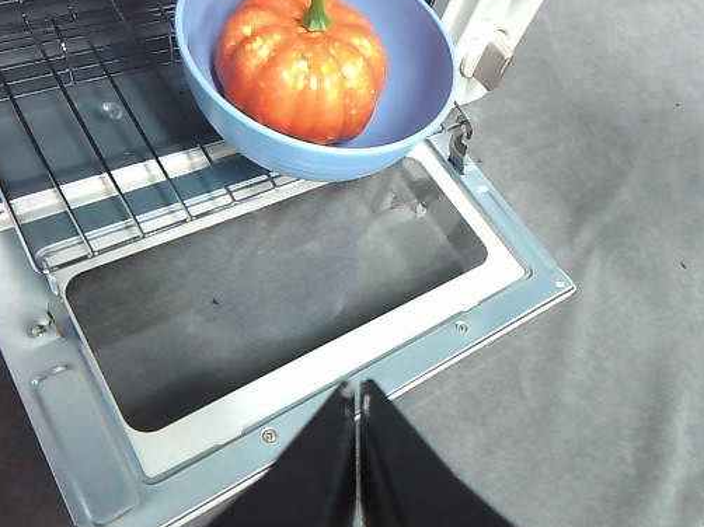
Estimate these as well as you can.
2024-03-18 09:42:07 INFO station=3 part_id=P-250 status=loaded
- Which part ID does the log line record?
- The log line records part ID P-250.
- How far back from the lens is the blue bowl at 421,63? Round it.
- 35 cm
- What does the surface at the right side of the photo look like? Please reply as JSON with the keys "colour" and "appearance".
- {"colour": "grey", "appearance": "slightly wrinkled cloth"}
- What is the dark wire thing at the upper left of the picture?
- A metal wire rack
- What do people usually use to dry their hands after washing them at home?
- A towel
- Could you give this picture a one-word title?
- Pumpkin
